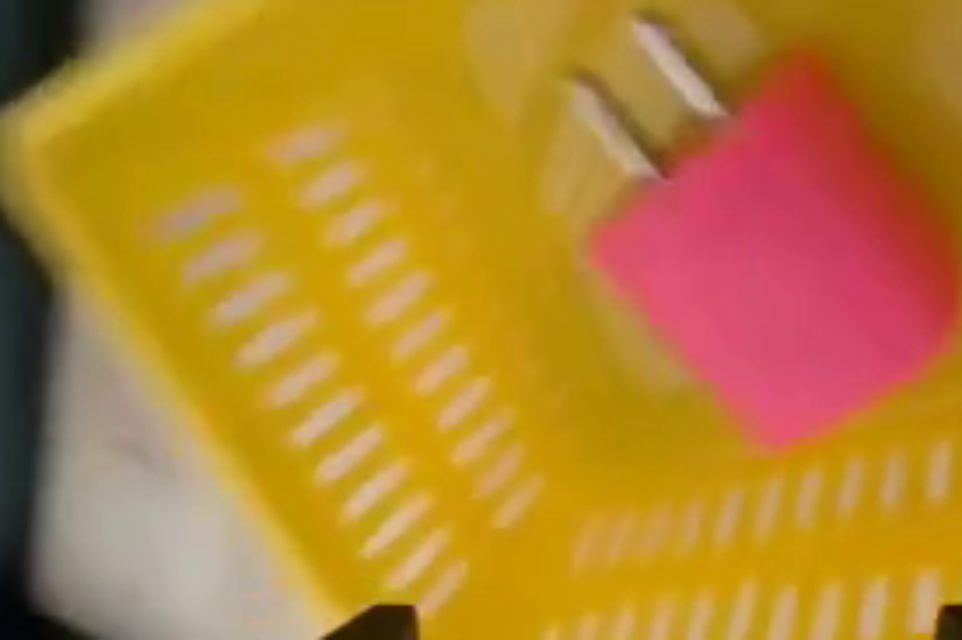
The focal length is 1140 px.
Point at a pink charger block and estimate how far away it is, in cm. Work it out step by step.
Position in the image: (778, 257)
Endpoints: (699, 151), (905, 379)
Size in the image = sqrt((905 - 699)**2 + (379 - 151)**2) = 307 px
Physical size ~ 4.3 cm
Depth = focal length * physical size / size in the image = 1140 * 4.3 / 307 = 16.0 cm
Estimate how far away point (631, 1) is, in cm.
16.1
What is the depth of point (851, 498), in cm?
17.2
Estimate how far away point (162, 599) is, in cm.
29.0
